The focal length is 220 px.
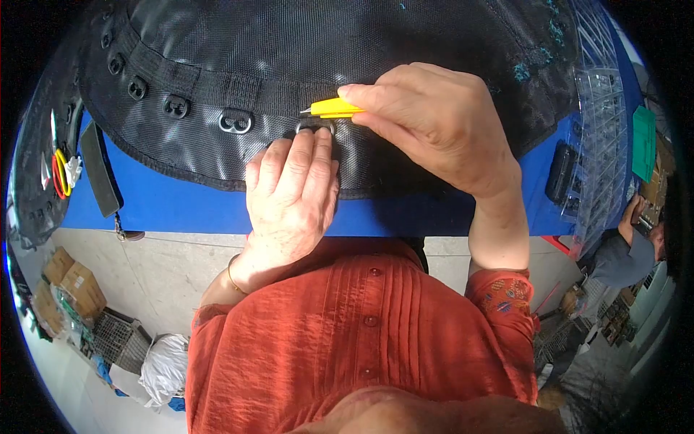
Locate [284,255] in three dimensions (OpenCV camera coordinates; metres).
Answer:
(-0.063, 0.031, 0.228)

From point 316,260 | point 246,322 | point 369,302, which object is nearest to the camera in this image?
point 246,322

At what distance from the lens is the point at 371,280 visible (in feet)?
0.801

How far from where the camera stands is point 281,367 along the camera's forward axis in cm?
16.4

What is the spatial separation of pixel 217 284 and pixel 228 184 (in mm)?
161

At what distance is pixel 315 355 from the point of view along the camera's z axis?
179mm

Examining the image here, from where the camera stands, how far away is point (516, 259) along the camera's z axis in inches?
8.75

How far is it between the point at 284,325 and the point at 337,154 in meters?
0.180

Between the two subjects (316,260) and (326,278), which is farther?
(316,260)

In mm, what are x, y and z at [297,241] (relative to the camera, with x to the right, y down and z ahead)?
(-45, 15, 212)

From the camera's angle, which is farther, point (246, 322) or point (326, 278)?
point (326, 278)

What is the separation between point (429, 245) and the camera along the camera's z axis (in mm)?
1211

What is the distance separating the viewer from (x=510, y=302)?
0.213m

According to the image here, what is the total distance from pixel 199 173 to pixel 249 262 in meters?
0.125

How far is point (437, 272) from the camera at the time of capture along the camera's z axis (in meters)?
1.302

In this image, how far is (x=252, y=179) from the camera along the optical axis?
190 millimetres

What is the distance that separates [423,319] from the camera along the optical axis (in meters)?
0.208

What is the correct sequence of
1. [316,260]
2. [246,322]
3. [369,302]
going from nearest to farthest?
1. [246,322]
2. [369,302]
3. [316,260]

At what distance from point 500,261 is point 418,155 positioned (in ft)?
0.642

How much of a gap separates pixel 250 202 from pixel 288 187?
4.9 centimetres

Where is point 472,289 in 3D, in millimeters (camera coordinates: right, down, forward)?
(191, 94, 280)

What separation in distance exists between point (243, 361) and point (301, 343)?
2.40 inches
